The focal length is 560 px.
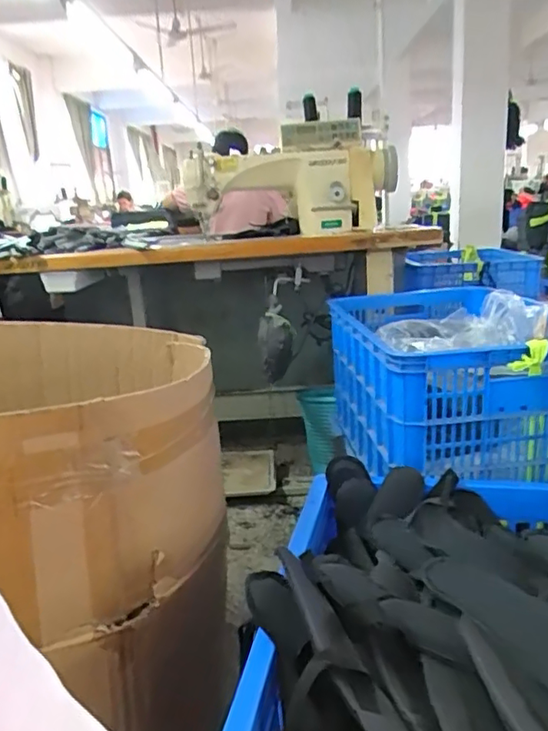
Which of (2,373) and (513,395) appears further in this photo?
(2,373)

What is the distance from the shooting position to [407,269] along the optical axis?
1887 mm

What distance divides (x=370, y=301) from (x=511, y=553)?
29.70 inches

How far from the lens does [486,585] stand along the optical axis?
0.639 m

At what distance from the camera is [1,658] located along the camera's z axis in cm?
23.7

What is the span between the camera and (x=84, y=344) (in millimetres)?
1092

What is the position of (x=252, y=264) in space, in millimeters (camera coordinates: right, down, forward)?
(-56, -265, 1489)

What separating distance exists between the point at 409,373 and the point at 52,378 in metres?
0.674

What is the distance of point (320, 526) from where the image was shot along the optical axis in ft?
2.871

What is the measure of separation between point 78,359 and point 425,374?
652mm

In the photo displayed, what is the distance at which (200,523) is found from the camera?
734 millimetres

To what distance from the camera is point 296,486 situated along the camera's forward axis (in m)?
1.661

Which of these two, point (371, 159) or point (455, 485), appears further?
point (371, 159)

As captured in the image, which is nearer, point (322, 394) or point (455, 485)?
point (455, 485)

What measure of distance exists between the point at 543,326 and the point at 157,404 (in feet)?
2.393

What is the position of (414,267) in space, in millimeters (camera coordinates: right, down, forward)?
(468, -327, 1876)

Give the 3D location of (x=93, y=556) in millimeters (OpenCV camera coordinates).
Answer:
(-203, 215, 635)

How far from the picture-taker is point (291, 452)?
1.845 metres

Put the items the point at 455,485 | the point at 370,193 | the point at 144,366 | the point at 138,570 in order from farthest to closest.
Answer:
the point at 370,193 > the point at 144,366 > the point at 455,485 > the point at 138,570

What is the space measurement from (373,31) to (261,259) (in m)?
1.031

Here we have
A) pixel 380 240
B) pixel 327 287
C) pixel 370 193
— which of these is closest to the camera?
pixel 380 240

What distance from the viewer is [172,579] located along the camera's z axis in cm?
71.4

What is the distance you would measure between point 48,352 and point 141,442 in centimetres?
52.3
